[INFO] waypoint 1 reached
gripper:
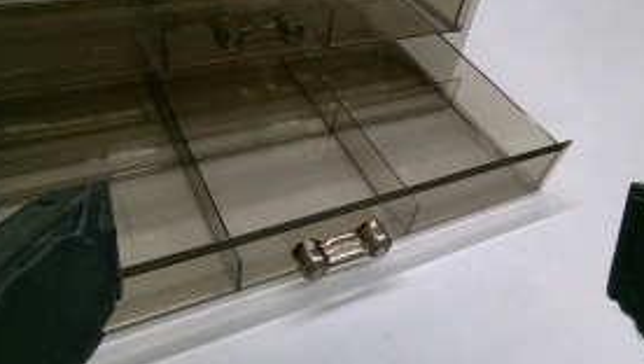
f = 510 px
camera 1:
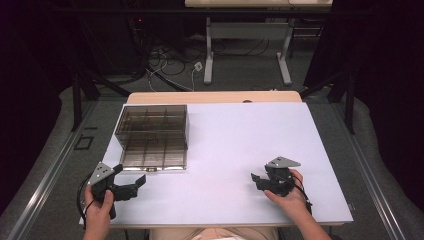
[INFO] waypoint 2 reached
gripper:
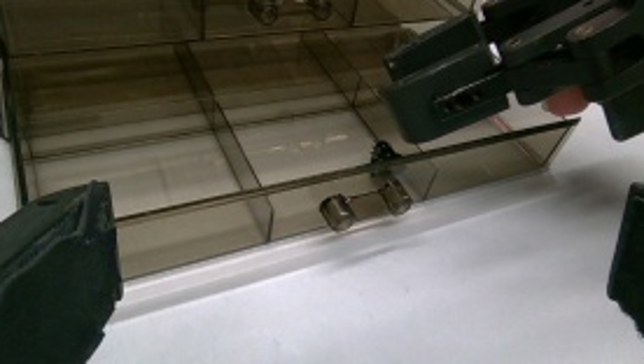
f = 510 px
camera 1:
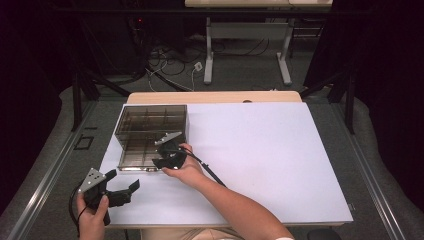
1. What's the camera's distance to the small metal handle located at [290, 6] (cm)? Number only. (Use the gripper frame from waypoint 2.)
21.6
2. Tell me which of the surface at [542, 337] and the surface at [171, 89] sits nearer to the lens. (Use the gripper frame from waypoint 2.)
surface at [542, 337]
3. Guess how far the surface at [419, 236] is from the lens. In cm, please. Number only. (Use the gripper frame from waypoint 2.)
20.4
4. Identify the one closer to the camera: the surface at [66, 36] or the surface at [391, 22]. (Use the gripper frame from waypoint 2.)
surface at [66, 36]
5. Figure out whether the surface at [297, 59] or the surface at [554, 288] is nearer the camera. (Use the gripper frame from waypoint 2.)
surface at [554, 288]
